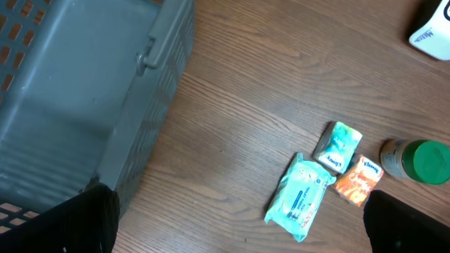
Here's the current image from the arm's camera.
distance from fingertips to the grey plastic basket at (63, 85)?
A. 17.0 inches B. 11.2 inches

A

